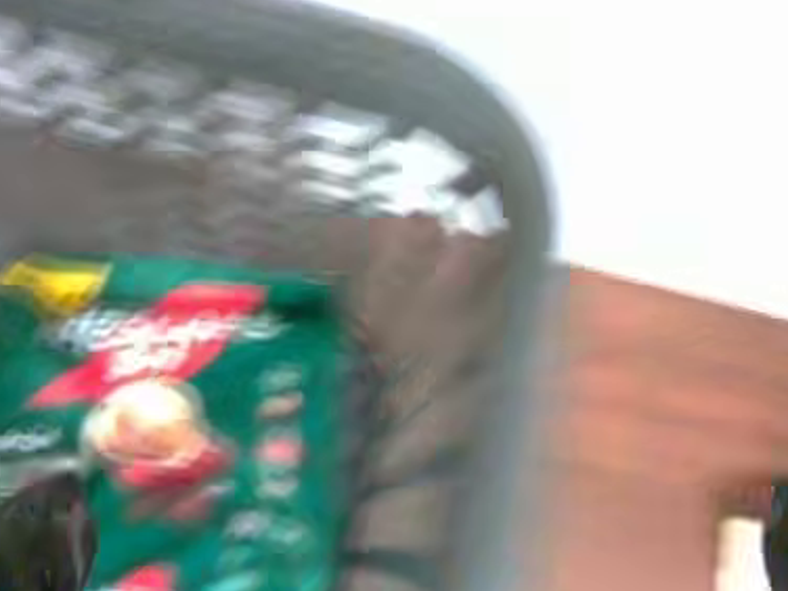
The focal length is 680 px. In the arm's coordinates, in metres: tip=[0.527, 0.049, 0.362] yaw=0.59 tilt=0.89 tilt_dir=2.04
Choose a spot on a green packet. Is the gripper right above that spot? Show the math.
Green packet: pixel (154, 436)
Going straight down, the gripper lands at: (345, 563)
Offset right in the image ≈ -0.112 m
Offset up in the image ≈ 0.064 m
Image right, in the arm's axes = (cos(yaw), sin(yaw)) = (cos(0.59), sin(0.59)) = (0.831, 0.556)
Image up, in the arm's axes = (-sin(yaw), cos(yaw)) = (-0.556, 0.831)
Move = offset right × image right + offset up × image up = -0.112 × (0.831, 0.556) + 0.064 × (-0.556, 0.831) = (-0.129, -0.009) m
Goal = tip + move = (0.527, 0.049) + (-0.129, -0.009) = (0.398, 0.040) m
Length of the move = √((-0.129)² + (-0.009)²) = 0.129 m
Lined up (within 0.02 m)? 0.129 ≥ 0.02, so no
